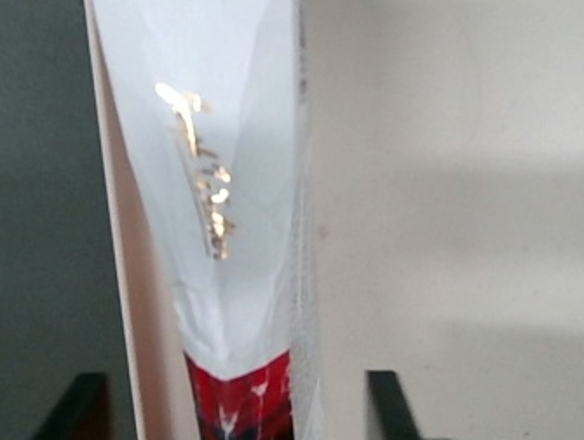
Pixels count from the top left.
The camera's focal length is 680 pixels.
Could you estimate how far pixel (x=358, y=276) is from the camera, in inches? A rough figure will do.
9 inches
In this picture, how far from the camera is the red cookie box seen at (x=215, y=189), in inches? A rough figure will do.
5 inches
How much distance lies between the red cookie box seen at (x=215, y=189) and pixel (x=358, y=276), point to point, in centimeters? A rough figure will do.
12 centimeters
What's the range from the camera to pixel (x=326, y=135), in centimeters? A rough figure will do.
22 centimeters
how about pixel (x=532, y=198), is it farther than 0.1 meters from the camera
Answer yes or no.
yes
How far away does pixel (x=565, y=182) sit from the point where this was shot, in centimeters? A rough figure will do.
22 centimeters
